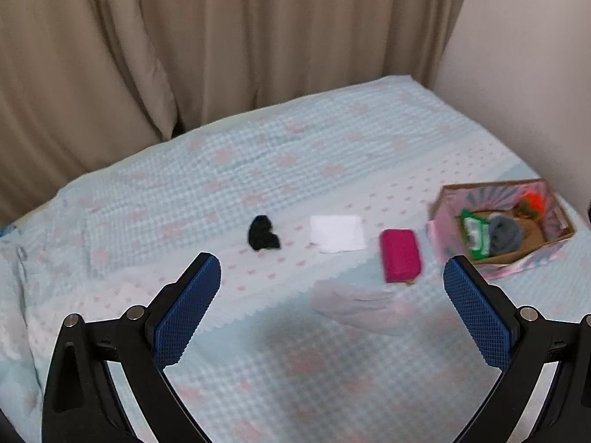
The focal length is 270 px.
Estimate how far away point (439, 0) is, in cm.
79.9
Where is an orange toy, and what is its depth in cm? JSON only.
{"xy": [533, 203], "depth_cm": 53.3}
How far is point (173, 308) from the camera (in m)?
0.070
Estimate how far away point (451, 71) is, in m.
0.992
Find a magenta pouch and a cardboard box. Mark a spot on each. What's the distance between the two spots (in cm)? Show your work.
Magenta pouch: pixel (399, 256), depth: about 48.6 cm
Cardboard box: pixel (446, 215), depth: about 48.7 cm
Offset in the image plane: about 12.0 cm
Depth offset = 48.7 - 48.6 = 0.1 cm
Total distance = sqrt(offset in the image plane^2 + depth offset^2) = sqrt(12.0^2 + 0.1^2) = 12.0 cm
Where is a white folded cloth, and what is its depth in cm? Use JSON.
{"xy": [336, 232], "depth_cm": 54.0}
